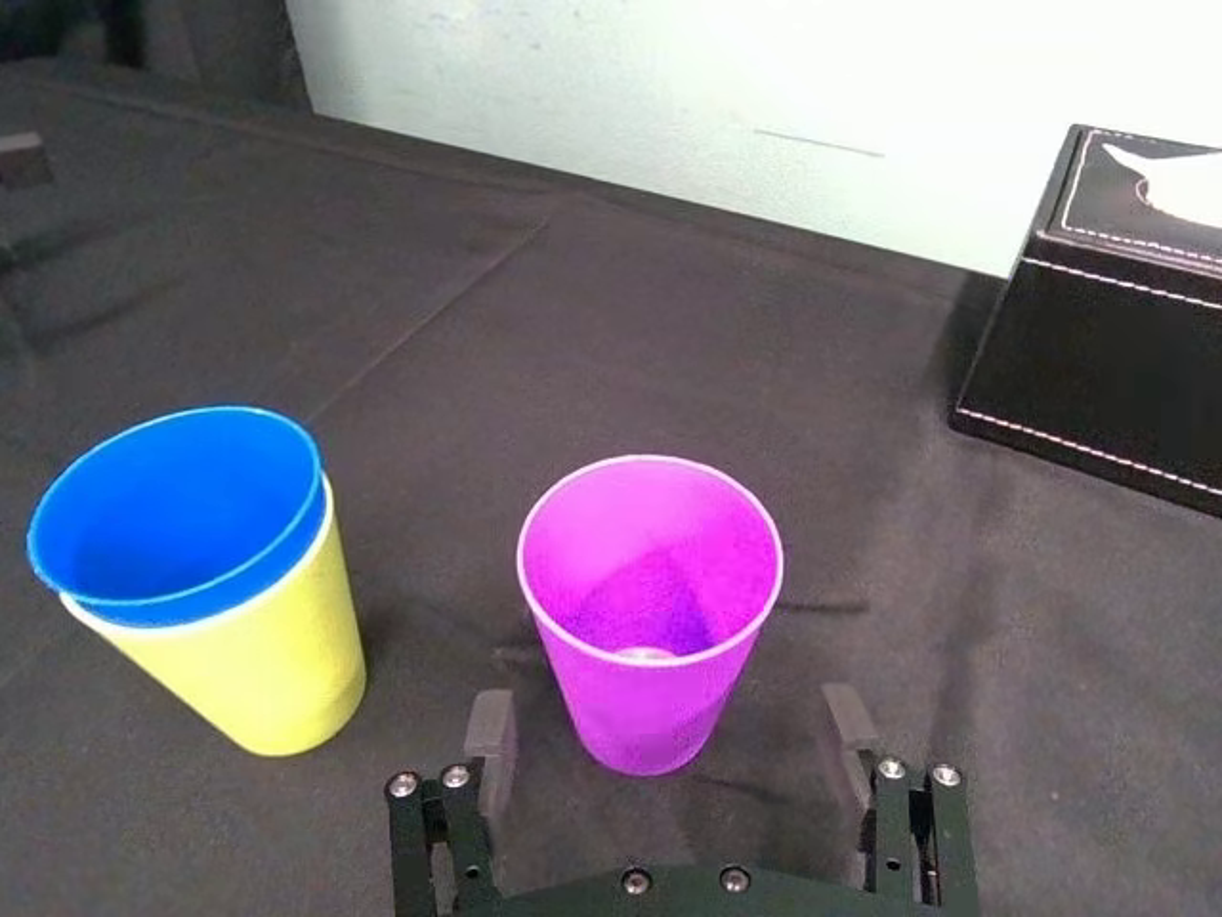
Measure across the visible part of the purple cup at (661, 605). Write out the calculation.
Physical size ≈ 5.9 cm
Edge pixels: (547, 649), (781, 560)
Size in pixels = √((781 − 547)² + (649 − 560)²) = 250 px
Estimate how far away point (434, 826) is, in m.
0.150
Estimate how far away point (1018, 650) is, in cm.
25.7
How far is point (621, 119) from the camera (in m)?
0.771
